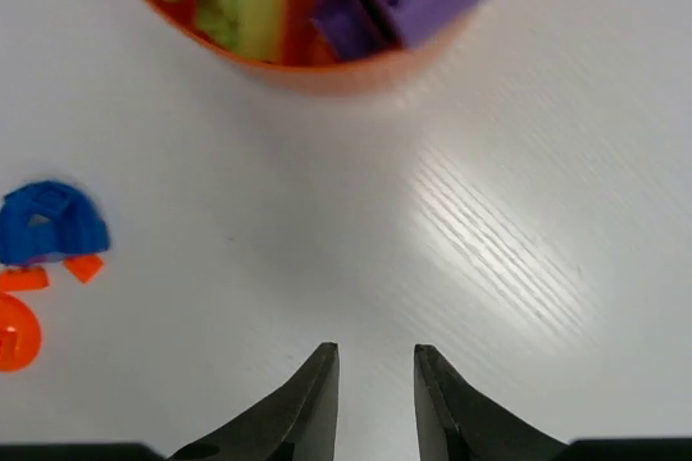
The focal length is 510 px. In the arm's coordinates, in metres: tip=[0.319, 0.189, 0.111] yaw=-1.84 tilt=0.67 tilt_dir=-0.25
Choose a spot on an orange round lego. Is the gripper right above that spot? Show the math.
Orange round lego: at (4, 334)
Spot straight below the gripper: (380, 276)
Error right in the picture ≈ -0.204 m
Error up in the picture ≈ -0.030 m
Picture right, in the arm's axes = (cos(yaw), sin(yaw)) = (cos(-1.84), sin(-1.84)) = (-0.266, -0.964)
Picture up, in the arm's axes = (-sin(yaw), cos(yaw)) = (0.964, -0.266)
Move = error right * picture right + error up * picture up = -0.204 * (-0.266, -0.964) + (-0.030) * (0.964, -0.266) = (0.025, 0.205) m
Target = tip + move = (0.319, 0.189) + (0.025, 0.205) = (0.344, 0.394) m
Distance to move = sqrt(0.025^2 + 0.205^2) = 0.207 m
Lined up (within 0.02 m)? 0.207 >= 0.02, so no
